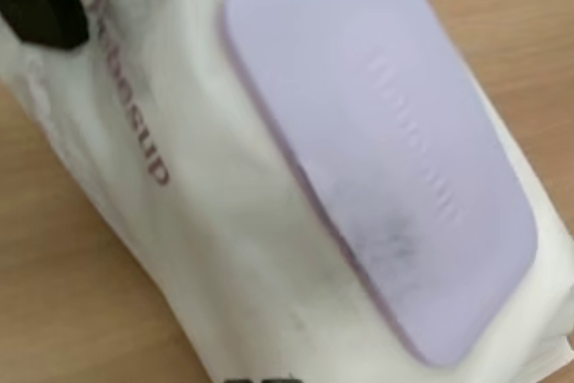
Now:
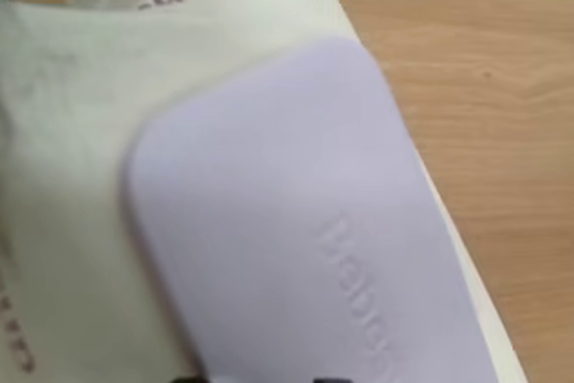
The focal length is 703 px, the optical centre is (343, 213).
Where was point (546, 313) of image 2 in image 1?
[539, 163]
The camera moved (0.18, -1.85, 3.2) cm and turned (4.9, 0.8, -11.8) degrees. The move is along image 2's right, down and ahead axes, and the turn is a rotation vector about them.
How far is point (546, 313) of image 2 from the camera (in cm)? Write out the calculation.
Same point in image 1: (539, 163)
Lens distortion: small
Without the rotation = (539, 163) rotated by (-4.9, -0.8, 11.8) degrees = (528, 263)
Shift in y = 263 - 313 = -50 px
Pixels from centre = 263 - 213 = 50 px
Depth = (focal length × move down - pixels from centre × move ahead) / shift = (703 × (-1.85) - 50 × 3.2) / (-50) = (-1300.55 - 160) / (-50) = -1460.55 / (-50) = 29.2 cm
